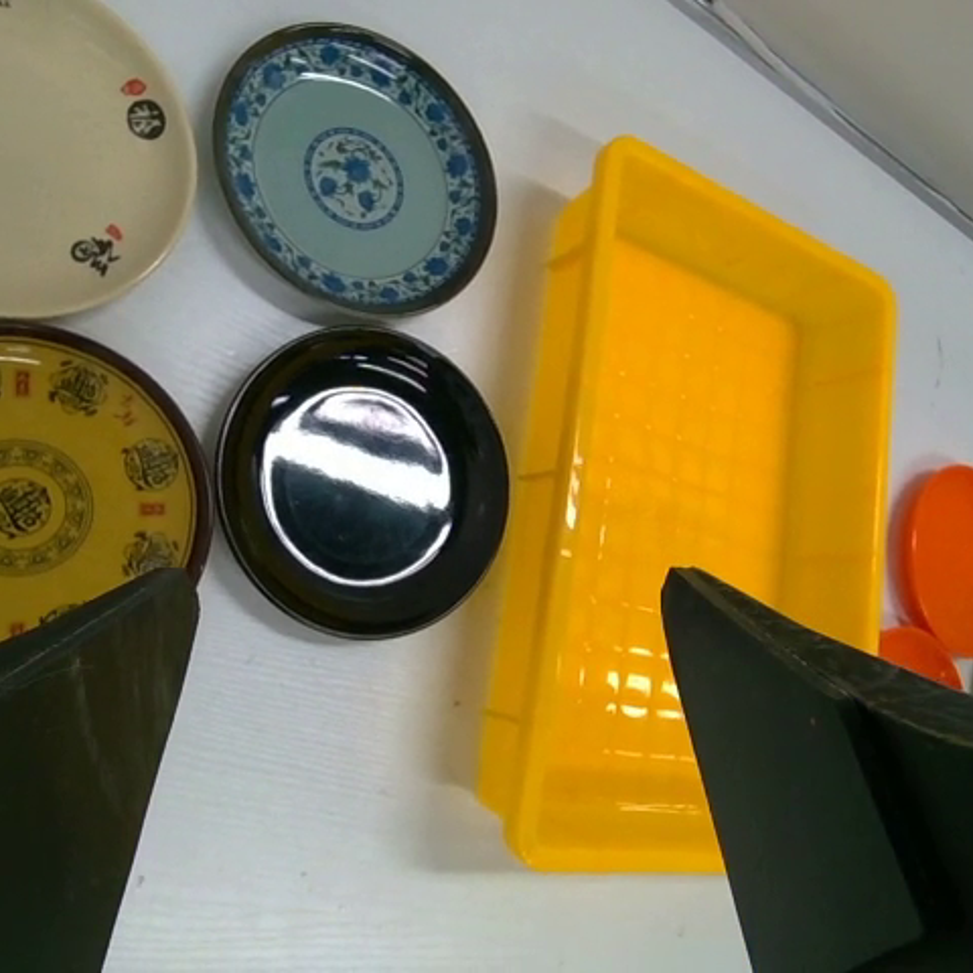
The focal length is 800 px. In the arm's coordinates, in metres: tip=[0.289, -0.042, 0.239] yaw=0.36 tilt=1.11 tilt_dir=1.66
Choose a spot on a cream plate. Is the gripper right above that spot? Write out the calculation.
Cream plate: pixel (1, 161)
Where the gripper would land: (198, 603)
Error right in the image ≈ -0.089 m
Error up in the image ≈ 0.183 m
Image right, in the arm's axes = (cos(yaw), sin(yaw)) = (cos(0.36), sin(0.36)) = (0.936, 0.352)
Image up, in the arm's axes = (-sin(yaw), cos(yaw)) = (-0.352, 0.936)
Move = error right × image right + error up × image up = -0.089 × (0.936, 0.352) + 0.183 × (-0.352, 0.936) = (-0.148, 0.140) m
New position = tip + move = (0.289, -0.042) + (-0.148, 0.140) = (0.141, 0.098) m
Distance to move = √((-0.148)² + 0.140²) = 0.204 m
Lined up (within 0.02 m)? 0.204 ≥ 0.02, so no
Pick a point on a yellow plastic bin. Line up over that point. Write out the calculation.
Yellow plastic bin: pixel (714, 394)
Where the gripper would land: (198, 603)
Error right in the image ≈ 0.317 m
Error up in the image ≈ 0.134 m
Image right, in the arm's axes = (cos(yaw), sin(yaw)) = (cos(0.36), sin(0.36)) = (0.936, 0.352)
Image up, in the arm's axes = (-sin(yaw), cos(yaw)) = (-0.352, 0.936)
Move = error right × image right + error up × image up = 0.317 × (0.936, 0.352) + 0.134 × (-0.352, 0.936) = (0.250, 0.237) m
New position = tip + move = (0.289, -0.042) + (0.250, 0.237) = (0.539, 0.195) m
Distance to move = √(0.250² + 0.237²) = 0.344 m
Lined up before the move (within 0.02 m)? 0.344 ≥ 0.02, so no
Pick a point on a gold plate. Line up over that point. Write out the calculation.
Gold plate: pixel (1, 471)
Where the gripper would land: (198, 603)
Error right in the image ≈ -0.081 m
Error up in the image ≈ 0.052 m
Image right, in the arm's axes = (cos(yaw), sin(yaw)) = (cos(0.36), sin(0.36)) = (0.936, 0.352)
Image up, in the arm's axes = (-sin(yaw), cos(yaw)) = (-0.352, 0.936)
Move = error right × image right + error up × image up = -0.081 × (0.936, 0.352) + 0.052 × (-0.352, 0.936) = (-0.094, 0.020) m
New position = tip + move = (0.289, -0.042) + (-0.094, 0.020) = (0.195, -0.022) m
Distance to move = √((-0.094)² + 0.020²) = 0.096 m
Lined up before the move (within 0.02 m)? 0.096 ≥ 0.02, so no
